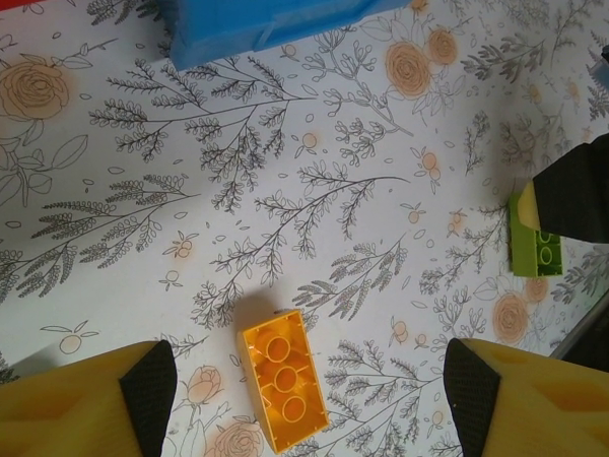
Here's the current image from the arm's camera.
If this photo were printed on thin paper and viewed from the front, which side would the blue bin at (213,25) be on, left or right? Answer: Left
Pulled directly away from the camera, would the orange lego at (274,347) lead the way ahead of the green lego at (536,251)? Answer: No
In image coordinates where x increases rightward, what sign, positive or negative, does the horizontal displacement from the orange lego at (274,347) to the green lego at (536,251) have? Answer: Positive
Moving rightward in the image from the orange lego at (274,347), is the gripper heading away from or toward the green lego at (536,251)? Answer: Toward
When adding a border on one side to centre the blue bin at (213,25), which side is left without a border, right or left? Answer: Right
